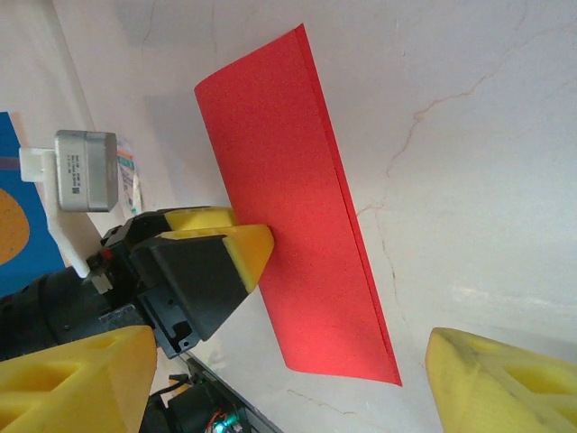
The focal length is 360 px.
how much distance between gripper fingers and the paper at <297, 225>
(in centimetres) Answer: 13.5
